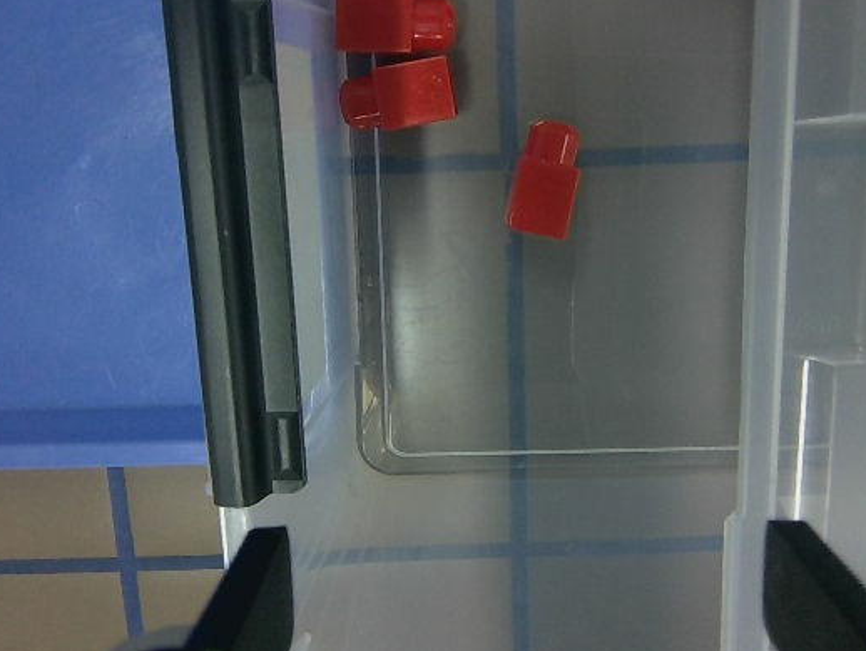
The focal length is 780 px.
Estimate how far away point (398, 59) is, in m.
0.388
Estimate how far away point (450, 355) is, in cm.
44.4
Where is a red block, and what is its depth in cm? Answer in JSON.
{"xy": [545, 183], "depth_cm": 38.5}
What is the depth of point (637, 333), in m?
0.442
